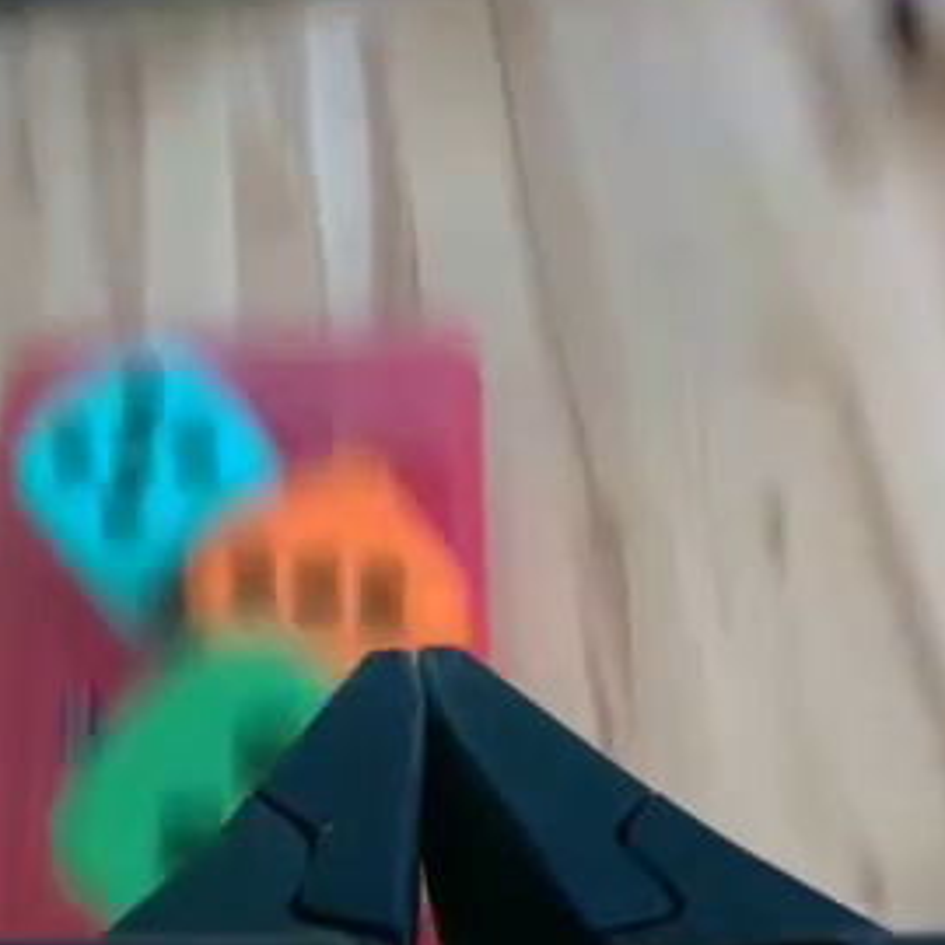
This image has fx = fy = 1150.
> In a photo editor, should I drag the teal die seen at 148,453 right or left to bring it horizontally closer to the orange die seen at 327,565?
right
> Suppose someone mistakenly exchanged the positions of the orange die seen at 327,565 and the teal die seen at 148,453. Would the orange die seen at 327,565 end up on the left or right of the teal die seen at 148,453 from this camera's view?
left
